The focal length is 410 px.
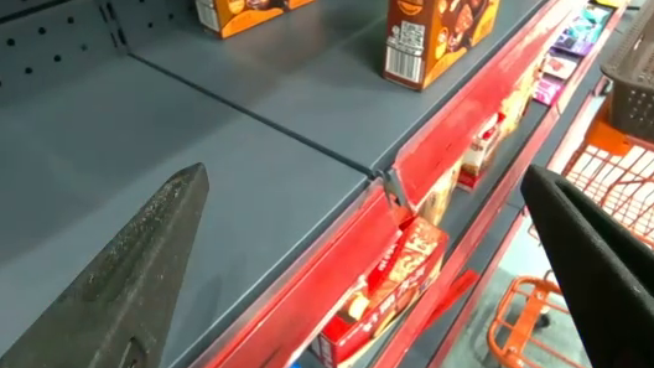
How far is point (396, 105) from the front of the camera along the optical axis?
31.2 centimetres

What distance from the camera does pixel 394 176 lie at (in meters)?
0.278

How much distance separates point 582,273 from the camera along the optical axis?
0.092 metres

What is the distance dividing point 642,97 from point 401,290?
37.0cm

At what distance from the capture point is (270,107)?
30.7 cm

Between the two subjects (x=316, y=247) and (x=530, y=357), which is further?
(x=530, y=357)

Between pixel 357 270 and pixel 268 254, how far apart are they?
0.078 meters

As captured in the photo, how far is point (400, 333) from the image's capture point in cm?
62.8

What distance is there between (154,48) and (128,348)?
13.66 inches

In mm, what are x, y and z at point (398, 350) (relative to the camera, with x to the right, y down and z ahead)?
(111, 262, 626)

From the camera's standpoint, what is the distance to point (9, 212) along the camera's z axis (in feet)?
0.781

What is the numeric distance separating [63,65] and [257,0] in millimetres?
181

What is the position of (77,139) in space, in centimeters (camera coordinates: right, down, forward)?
(-17.0, -3.0, 27.8)

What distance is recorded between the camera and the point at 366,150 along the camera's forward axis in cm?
27.7

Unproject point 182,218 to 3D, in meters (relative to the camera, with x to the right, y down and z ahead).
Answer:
(-0.037, 0.009, 0.103)

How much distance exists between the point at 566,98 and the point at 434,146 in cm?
80.2

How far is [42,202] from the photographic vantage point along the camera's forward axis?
0.795 feet

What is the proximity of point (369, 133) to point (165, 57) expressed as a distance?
0.195 meters

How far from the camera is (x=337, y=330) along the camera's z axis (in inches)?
19.65

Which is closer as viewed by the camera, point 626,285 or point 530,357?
point 626,285

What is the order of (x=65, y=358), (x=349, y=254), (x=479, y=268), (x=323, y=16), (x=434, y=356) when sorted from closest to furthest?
(x=65, y=358) < (x=349, y=254) < (x=323, y=16) < (x=434, y=356) < (x=479, y=268)

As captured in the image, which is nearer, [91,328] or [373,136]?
[91,328]

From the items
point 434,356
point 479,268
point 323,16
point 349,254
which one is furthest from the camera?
point 479,268
